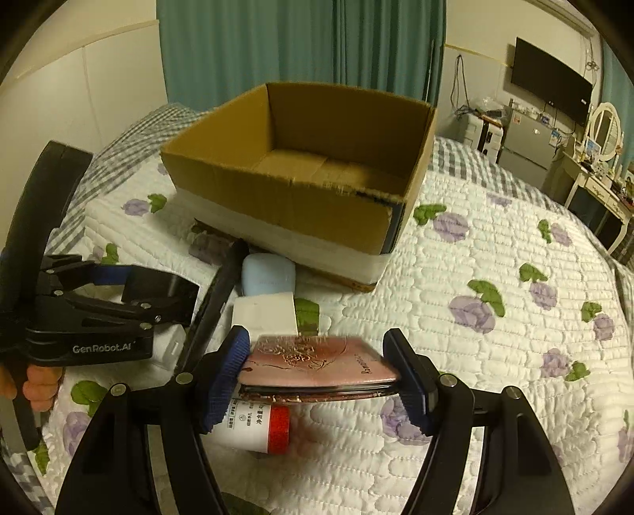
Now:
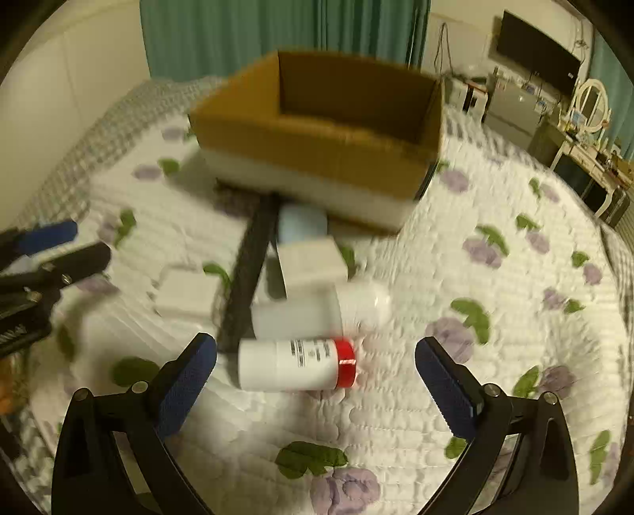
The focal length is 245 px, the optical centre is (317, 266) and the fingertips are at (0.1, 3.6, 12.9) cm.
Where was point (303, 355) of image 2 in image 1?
[234, 418]
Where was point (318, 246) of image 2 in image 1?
[276, 301]
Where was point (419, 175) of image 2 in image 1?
[383, 226]
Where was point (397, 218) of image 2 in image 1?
[367, 274]
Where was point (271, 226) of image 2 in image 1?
[234, 275]
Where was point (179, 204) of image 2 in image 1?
[157, 243]
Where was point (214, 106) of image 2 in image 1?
[181, 146]
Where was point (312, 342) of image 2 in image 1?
[248, 404]
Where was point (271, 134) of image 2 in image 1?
[226, 177]
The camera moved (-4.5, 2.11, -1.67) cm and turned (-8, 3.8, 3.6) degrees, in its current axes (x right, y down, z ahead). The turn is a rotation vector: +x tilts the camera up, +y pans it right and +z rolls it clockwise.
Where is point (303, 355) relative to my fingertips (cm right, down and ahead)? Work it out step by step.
Same point in image 1: (234, 418)
Lens distortion: too large to triangulate
Depth by eye ~ 14.7 cm
Right of the camera ~ -0.8 cm
Down from the camera ~ 5.6 cm
Offset = (right, down, depth) - fingertips = (-0.8, 5.6, 14.7) - (0.1, 3.6, 12.9) = (-0.9, 2.0, 1.8) cm
Between the fingers? no
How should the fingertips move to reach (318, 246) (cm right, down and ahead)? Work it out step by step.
Same point in image 1: (276, 301)
Lens distortion: small
With the camera's turn undone = (276, 301) rotated by (8, -3.8, -3.6) degrees = (261, 270)
Disparity in x = 261 - 318 = -57 px
Pixels from centre = 261 - 317 = -56 px
Depth = (focal length * move right - pixels from centre * move ahead) / disparity = (245 * (-4.5) - (-56) * (-1.67)) / (-57) = (-1102.5 - 93.52) / (-57) = -1196.02 / (-57) = 21.0 cm
Right of the camera = (x - centre x) * depth / focal length = (318 - 317) * 21.0 / 245 = 0.1 cm
Down from the camera = (y - centre y) * depth / focal length = (246 - 266) * 21.0 / 245 = -1.7 cm
Offset = (right, down, depth) - fingertips = (0.1, -1.7, 21.0) - (0.1, 3.6, 12.9) = (0.0, -5.3, 8.1) cm
Between the fingers? no
